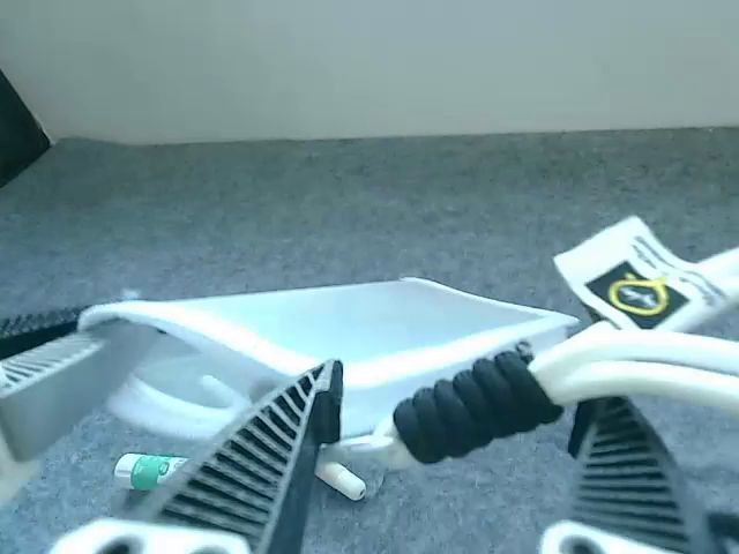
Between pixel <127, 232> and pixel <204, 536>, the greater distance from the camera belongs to pixel <127, 232>.
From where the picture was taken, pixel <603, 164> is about 46.3 centimeters away.
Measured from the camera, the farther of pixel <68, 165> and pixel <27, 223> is pixel <68, 165>.
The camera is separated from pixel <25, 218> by 59.0 centimeters.
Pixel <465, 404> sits 11.5 centimeters from the camera.
